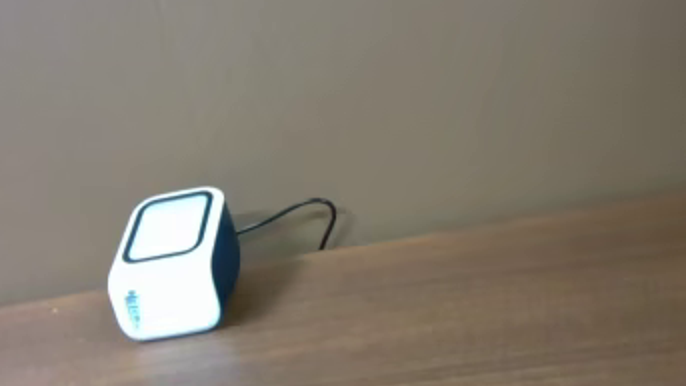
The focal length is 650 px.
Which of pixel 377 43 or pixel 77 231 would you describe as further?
pixel 77 231

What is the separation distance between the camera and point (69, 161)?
2.196 ft

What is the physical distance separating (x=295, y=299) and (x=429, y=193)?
168 mm

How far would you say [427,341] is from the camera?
45.6cm

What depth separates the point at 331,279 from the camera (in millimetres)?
589

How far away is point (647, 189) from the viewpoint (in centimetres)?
59.9

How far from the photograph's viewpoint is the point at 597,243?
52.8 centimetres

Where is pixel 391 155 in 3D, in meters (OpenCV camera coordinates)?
(0.047, -0.036, 0.623)

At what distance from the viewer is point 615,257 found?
1.637 ft

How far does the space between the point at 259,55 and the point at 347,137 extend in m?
0.106

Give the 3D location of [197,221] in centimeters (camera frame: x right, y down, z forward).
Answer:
(-12.4, 2.5, 58.4)

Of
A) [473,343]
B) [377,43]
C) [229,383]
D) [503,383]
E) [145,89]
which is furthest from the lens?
[145,89]

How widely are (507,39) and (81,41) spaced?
37.9 cm

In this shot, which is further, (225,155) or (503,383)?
(225,155)

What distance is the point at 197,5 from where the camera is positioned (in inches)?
23.55

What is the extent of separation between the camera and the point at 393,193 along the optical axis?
2.089 ft

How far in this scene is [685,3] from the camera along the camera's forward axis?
538mm

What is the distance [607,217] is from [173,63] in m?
0.417

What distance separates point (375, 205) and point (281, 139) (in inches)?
4.30

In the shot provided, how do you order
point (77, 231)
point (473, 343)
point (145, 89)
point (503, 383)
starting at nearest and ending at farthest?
1. point (503, 383)
2. point (473, 343)
3. point (145, 89)
4. point (77, 231)

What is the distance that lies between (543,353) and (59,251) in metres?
0.520

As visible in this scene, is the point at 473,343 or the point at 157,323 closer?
the point at 473,343

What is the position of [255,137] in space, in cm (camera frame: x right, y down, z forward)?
(-8.0, -5.2, 63.5)
